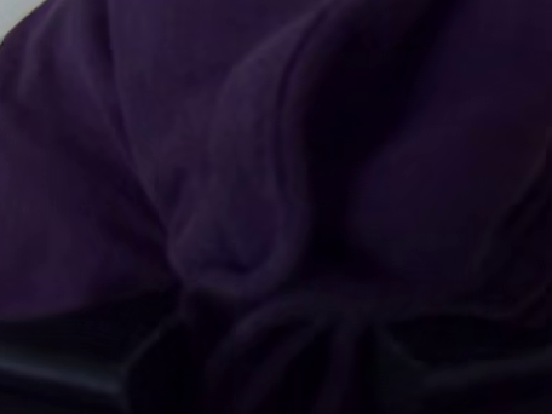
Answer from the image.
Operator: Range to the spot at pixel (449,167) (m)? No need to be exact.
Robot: 0.07 metres.
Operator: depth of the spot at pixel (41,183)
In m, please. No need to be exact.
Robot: 0.11 metres.
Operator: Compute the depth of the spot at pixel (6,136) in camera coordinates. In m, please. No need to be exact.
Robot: 0.11 metres.
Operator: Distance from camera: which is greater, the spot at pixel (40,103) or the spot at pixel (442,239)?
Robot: The spot at pixel (40,103).
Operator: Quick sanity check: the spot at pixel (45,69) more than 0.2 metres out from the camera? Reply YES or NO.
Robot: NO.
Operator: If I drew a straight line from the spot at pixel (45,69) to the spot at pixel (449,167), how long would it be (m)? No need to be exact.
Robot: 0.12 metres.
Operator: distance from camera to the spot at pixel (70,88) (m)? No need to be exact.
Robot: 0.11 metres.
